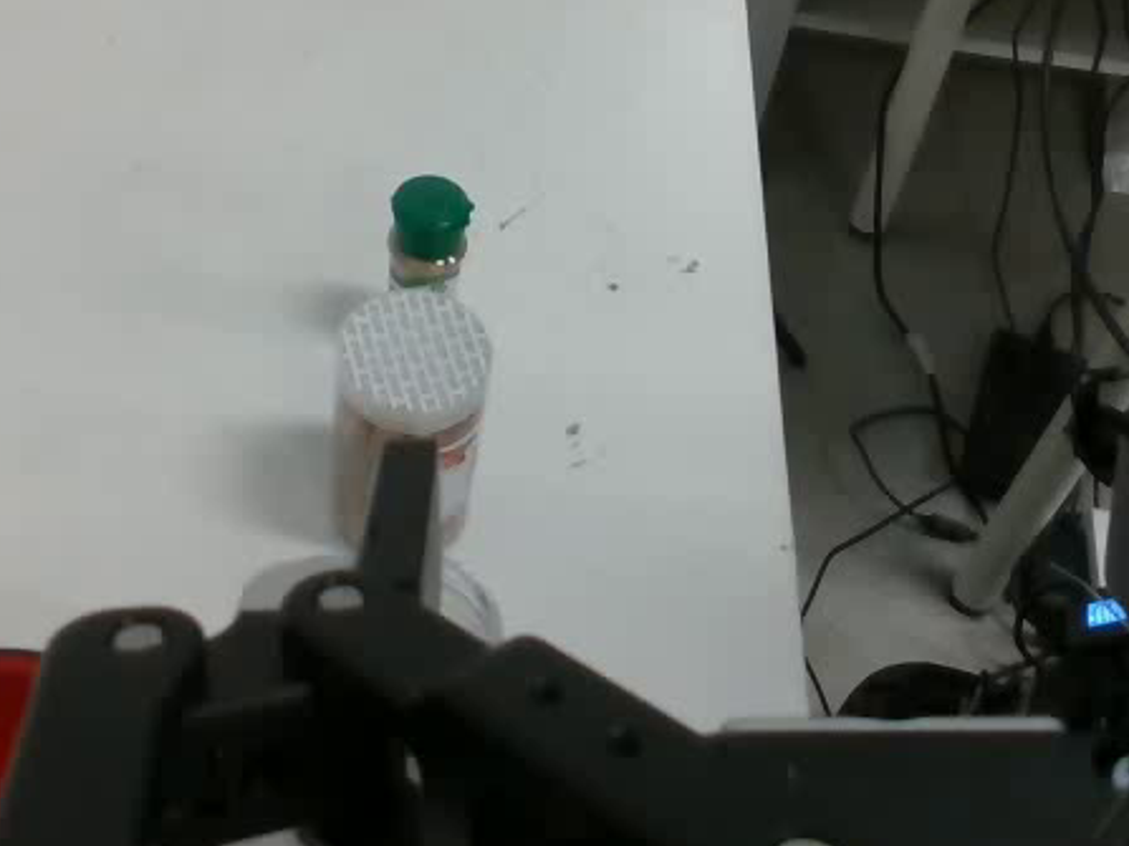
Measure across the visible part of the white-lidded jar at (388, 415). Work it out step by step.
Physical size ≈ 6.1 cm
Opposite edges: (336, 414), (480, 419)
Size in the image = √((480 − 336)² + (419 − 414)²) = 144 px
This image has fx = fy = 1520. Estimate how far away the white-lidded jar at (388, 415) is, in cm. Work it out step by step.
Depth = focal length × physical size / size in the image = 1520 × 6.1 / 144 = 64.4 cm
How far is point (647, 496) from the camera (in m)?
0.73
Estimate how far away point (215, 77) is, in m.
0.88
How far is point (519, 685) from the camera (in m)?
0.12
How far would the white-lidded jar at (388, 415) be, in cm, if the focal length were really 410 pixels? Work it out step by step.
Depth = focal length × physical size / size in the image = 410 × 6.1 / 144 = 17.4 cm
